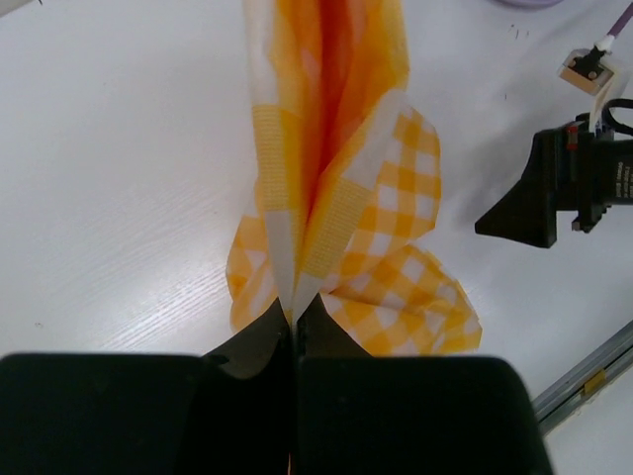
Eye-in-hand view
Q1. What's the distance between the spot at <556, 288> and the spot at <96, 184>, in mm?
A1. approx. 557 mm

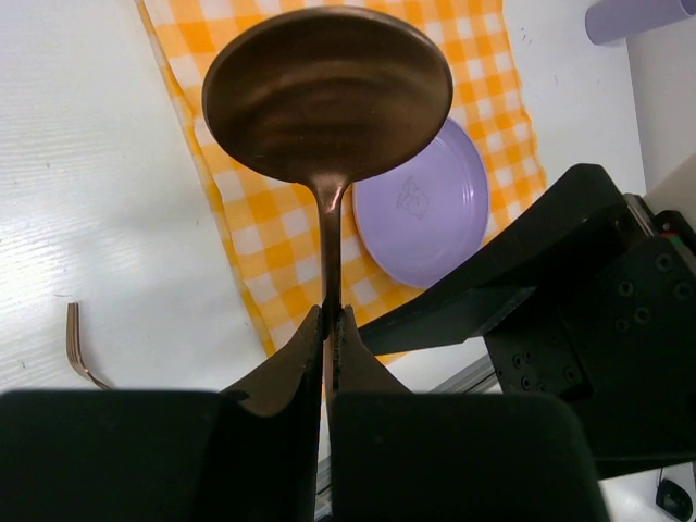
Q2. What's the distance between the spot at <491, 227> and the spot at <410, 19>, in mm?
A2. approx. 271 mm

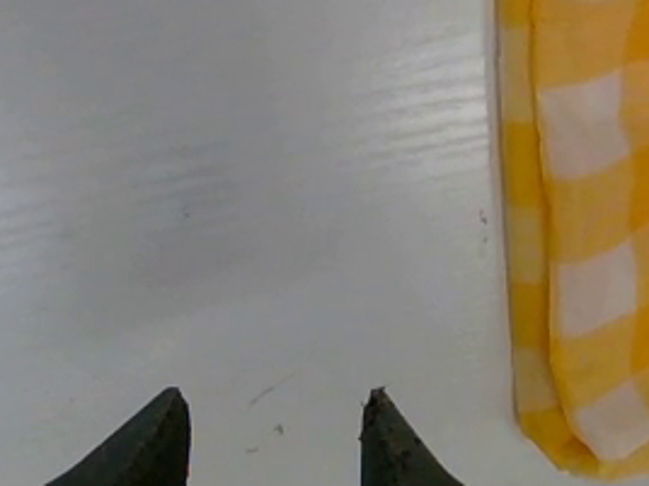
Q3. What's the distance between the spot at <529, 151> and the spot at <262, 325>, in mm?
A3. approx. 86 mm

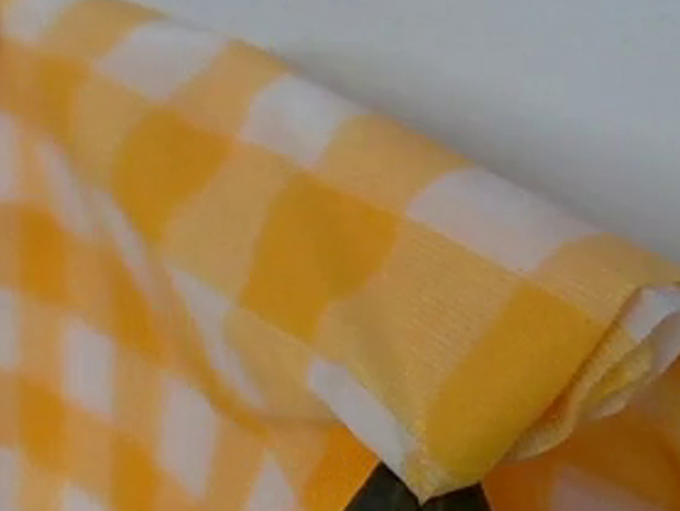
Q4. What's the distance between the spot at <42, 240> and the spot at <622, 101>, in mm?
A4. approx. 196 mm

